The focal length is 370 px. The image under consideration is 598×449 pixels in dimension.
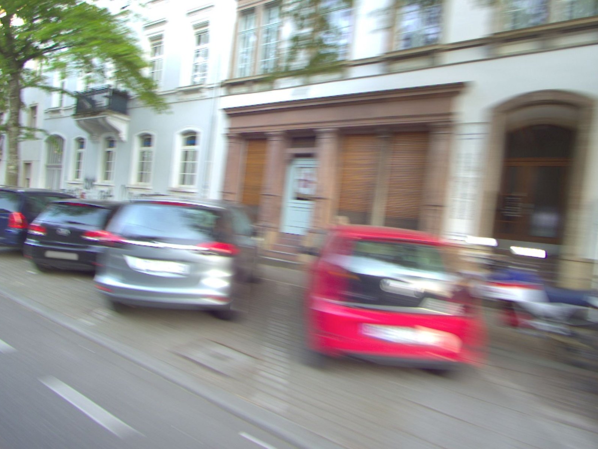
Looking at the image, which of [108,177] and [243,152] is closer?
[243,152]

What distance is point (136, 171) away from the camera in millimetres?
15471

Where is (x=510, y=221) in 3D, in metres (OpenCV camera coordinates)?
(5.23, -0.07, 9.18)

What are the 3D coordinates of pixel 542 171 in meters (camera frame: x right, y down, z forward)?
(5.80, -1.20, 8.88)

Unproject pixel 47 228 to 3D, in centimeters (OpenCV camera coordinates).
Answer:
(-451, 7, 657)

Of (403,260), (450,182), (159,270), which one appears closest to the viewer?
(403,260)

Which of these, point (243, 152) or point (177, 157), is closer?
point (243, 152)

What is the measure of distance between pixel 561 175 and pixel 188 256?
8.72m

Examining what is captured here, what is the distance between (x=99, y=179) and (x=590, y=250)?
1783 cm

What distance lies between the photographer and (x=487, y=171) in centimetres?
816

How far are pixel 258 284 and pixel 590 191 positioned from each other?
678cm

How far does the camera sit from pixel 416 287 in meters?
3.47

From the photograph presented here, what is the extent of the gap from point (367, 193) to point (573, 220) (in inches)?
185

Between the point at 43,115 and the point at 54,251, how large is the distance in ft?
59.0

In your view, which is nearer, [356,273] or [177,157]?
[356,273]

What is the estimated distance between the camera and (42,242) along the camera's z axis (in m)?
6.54

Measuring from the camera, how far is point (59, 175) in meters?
19.4

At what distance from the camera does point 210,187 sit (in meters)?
12.8

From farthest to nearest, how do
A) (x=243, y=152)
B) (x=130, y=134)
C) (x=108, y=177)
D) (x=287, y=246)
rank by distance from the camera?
(x=108, y=177)
(x=130, y=134)
(x=243, y=152)
(x=287, y=246)

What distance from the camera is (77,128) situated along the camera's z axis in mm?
16624

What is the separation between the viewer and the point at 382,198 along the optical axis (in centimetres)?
975

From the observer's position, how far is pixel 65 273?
7401 mm

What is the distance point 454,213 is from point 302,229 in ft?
14.5
